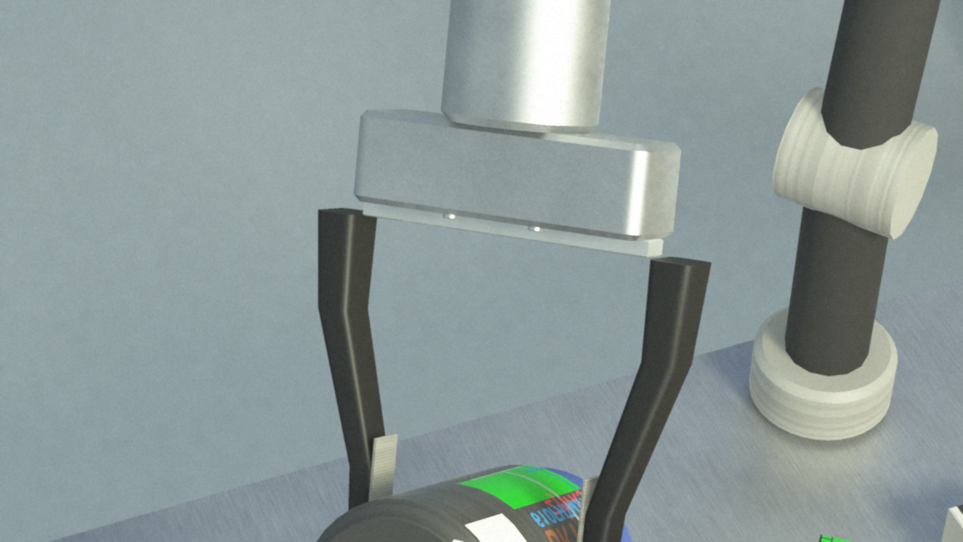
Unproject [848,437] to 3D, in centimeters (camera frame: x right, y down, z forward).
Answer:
(18.7, 8.5, 127.7)

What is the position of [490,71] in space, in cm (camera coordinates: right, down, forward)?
(0.3, -6.8, 85.5)

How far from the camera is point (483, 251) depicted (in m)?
2.461

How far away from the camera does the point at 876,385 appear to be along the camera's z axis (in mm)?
1263

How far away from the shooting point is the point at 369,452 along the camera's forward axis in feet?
2.994

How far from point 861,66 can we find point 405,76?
153.7cm

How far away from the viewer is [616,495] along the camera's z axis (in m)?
0.864

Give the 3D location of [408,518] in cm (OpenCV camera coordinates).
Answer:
(-2.5, 8.4, 84.7)

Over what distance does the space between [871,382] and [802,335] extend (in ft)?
0.143

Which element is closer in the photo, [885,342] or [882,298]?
[885,342]

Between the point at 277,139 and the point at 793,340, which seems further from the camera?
the point at 277,139

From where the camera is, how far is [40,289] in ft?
7.915

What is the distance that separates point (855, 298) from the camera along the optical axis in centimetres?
122.9

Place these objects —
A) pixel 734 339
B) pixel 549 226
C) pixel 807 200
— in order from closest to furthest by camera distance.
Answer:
pixel 549 226 < pixel 807 200 < pixel 734 339

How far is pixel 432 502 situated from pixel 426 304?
5.098 ft

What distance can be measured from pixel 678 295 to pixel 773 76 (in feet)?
6.075

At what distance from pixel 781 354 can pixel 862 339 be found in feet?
0.146

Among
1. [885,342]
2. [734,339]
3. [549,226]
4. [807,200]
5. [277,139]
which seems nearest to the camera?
[549,226]

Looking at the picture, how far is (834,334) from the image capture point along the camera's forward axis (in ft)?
4.083

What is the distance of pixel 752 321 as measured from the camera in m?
2.395

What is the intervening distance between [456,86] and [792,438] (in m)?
0.473

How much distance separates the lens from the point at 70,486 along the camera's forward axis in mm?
2229

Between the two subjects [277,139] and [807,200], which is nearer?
[807,200]
